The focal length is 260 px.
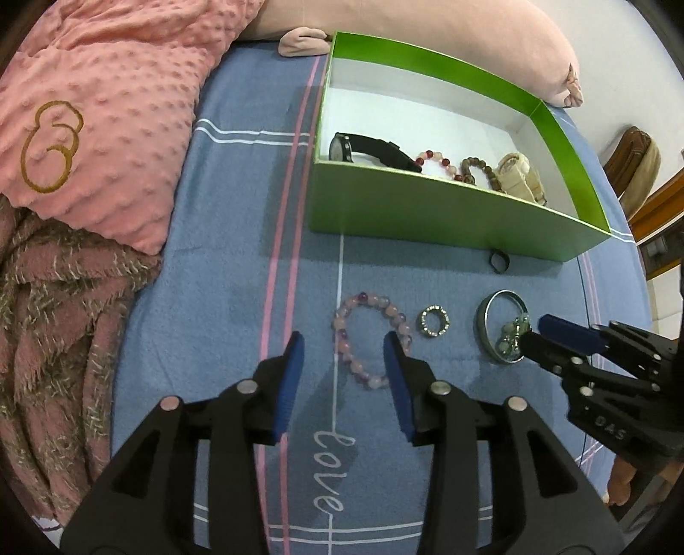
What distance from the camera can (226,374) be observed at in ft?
0.479

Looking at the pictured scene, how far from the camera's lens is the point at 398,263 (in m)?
0.187

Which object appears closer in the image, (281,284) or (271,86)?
(281,284)

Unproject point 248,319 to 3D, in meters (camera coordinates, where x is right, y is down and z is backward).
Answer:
(-0.060, 0.031, -0.160)

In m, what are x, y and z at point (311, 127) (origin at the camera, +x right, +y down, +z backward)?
(-0.029, -0.138, -0.223)

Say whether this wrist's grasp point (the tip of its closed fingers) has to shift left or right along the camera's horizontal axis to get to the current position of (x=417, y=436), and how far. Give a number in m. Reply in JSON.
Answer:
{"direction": "right", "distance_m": 0.022}

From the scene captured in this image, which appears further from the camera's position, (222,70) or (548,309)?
(222,70)

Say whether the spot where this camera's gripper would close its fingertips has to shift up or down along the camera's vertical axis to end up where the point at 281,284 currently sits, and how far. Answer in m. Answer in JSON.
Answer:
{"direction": "up", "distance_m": 0.026}

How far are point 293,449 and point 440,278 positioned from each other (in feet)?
0.517

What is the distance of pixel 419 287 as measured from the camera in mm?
183

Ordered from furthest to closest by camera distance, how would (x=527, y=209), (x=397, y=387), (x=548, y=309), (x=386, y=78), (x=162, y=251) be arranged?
(x=386, y=78) > (x=548, y=309) > (x=162, y=251) > (x=527, y=209) > (x=397, y=387)

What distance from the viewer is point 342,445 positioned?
0.141m

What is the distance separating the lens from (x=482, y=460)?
145 mm

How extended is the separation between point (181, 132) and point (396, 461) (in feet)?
0.969

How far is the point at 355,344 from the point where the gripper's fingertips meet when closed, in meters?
0.037

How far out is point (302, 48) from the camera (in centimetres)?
25.7

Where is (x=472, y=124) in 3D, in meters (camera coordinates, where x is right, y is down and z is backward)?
(0.163, -0.185, -0.263)

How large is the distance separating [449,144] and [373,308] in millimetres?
195

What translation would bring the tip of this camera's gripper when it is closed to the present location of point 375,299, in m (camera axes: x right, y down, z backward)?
(0.023, -0.016, -0.044)

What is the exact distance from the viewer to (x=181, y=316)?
15.2 cm

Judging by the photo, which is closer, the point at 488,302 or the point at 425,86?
the point at 488,302

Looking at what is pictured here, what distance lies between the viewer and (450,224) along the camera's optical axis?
166 millimetres

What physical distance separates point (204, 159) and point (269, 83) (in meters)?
0.140

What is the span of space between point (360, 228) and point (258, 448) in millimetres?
162

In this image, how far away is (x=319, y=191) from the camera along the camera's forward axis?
0.139 m

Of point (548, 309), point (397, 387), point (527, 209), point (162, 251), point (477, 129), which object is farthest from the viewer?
point (477, 129)

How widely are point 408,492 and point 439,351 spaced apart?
0.108m
